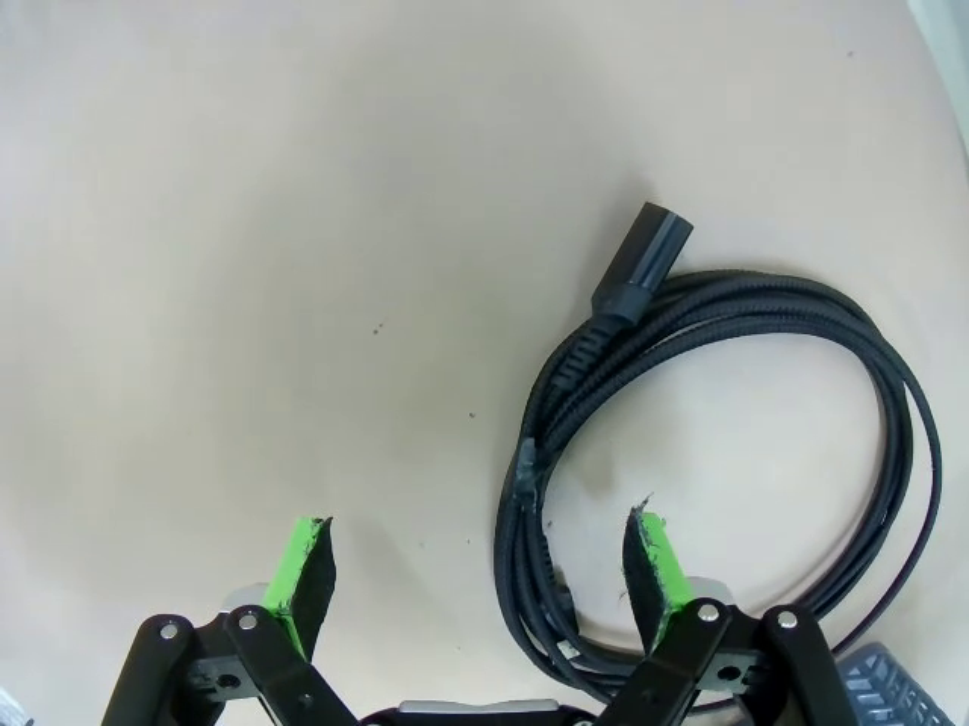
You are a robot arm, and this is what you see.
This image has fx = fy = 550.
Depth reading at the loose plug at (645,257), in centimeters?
13.1

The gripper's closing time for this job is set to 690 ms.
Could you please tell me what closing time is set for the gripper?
The gripper's closing time is set to 690 ms.

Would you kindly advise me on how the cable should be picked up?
Please grip several strands of the coil together and lift gently, so that it stays coiled and the connector is not pulled.

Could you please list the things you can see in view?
I can see a coiled black cable with a connector, part of a grey-blue plastic basket-like item, and the gripper's two green-and-black fingers on a pale surface.

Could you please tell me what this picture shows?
The picture shows a gripper with green-and-black fingers over a pale surface, with a coiled black cable on the right and part of a grey-blue plastic item in the bottom right corner.

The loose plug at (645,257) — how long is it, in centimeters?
5.6

